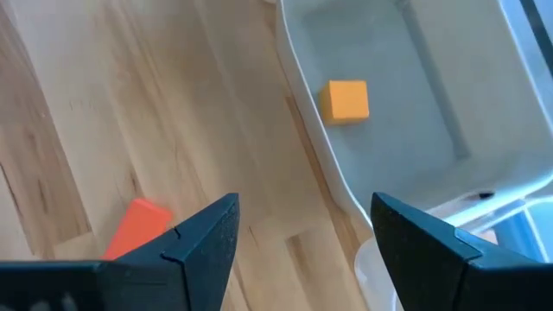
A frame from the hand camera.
- What depth does the camera see the point at <127, 97> at (cm)? Digits only.
= 22.6
- What depth does the camera see the point at <513, 196> at (cm)? Digits only.
= 17.5
- What depth does the camera see the point at <9, 230> at (cm)? Digits only.
= 20.6
- What depth does the camera see the point at <380, 288> at (cm)? Digits only.
= 24.5
- What depth does the camera see the point at <480, 151> at (cm)? Digits only.
= 23.3
- What depth does the camera see the point at <344, 259> at (cm)? Digits only.
= 24.2
- From the camera, how far is the point at <352, 180> (cm)? Digits only.
= 24.9
